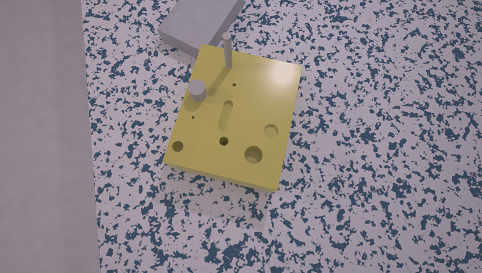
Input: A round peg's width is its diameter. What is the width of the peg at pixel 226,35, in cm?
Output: 1
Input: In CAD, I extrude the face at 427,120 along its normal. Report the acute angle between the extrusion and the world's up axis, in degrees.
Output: 0
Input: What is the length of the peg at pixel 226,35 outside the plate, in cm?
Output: 7
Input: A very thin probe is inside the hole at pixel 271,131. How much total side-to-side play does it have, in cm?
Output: 2
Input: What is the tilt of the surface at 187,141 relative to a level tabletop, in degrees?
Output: 0
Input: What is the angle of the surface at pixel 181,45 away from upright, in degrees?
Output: 0
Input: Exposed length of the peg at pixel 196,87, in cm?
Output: 2
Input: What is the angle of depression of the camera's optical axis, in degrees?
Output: 74
